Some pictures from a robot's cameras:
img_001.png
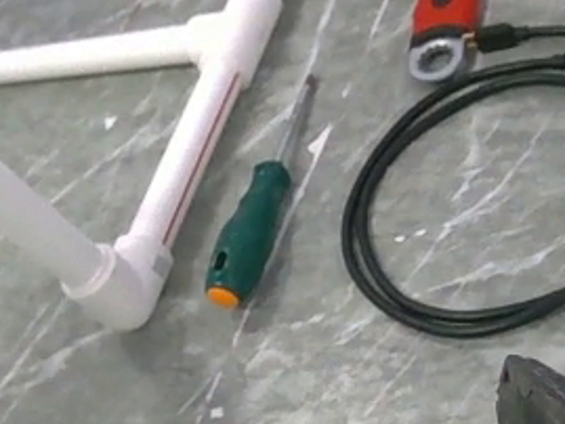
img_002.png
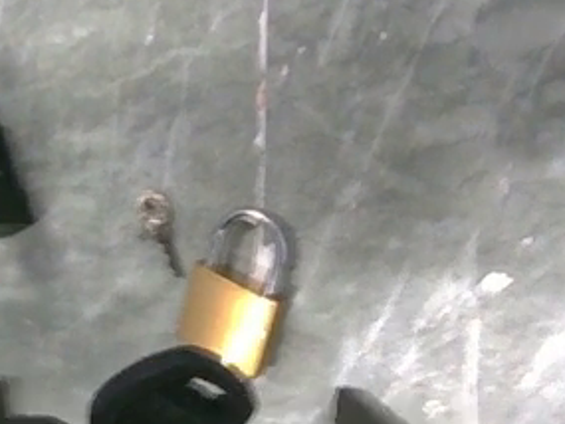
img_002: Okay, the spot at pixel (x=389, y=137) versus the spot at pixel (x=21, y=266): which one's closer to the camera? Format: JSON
{"result": "spot at pixel (x=389, y=137)"}

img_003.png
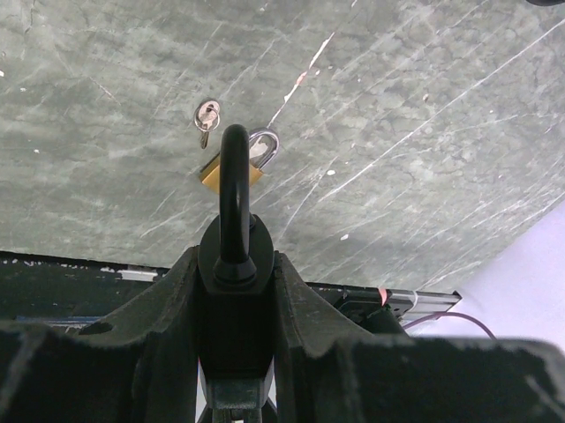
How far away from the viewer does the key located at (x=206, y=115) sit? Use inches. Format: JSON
{"result_in": 9.1}

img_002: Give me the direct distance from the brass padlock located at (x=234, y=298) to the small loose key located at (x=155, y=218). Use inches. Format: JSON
{"result_in": 2.0}

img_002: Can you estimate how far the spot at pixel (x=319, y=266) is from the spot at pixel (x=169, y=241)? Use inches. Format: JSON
{"result_in": 2.6}

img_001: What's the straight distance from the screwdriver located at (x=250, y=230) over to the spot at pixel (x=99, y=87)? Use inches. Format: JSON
{"result_in": 9.5}

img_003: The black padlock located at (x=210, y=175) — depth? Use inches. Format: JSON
{"result_in": 10.0}

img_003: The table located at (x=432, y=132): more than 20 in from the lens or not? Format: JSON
{"result": false}

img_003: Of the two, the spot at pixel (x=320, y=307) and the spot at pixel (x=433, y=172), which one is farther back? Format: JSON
{"result": "spot at pixel (x=433, y=172)"}

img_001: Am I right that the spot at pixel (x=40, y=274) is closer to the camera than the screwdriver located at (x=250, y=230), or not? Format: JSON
{"result": false}

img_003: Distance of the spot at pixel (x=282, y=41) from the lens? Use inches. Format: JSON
{"result_in": 8.7}

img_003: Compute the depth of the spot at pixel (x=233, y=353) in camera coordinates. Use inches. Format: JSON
{"result_in": 4.5}

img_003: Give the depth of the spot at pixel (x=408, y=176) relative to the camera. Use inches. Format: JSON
{"result_in": 15.1}

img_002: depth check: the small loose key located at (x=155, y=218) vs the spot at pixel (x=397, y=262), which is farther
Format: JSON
{"result": "small loose key located at (x=155, y=218)"}

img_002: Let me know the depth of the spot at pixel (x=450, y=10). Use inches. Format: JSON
{"result_in": 10.3}

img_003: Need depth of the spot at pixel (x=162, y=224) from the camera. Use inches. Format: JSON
{"result_in": 10.9}

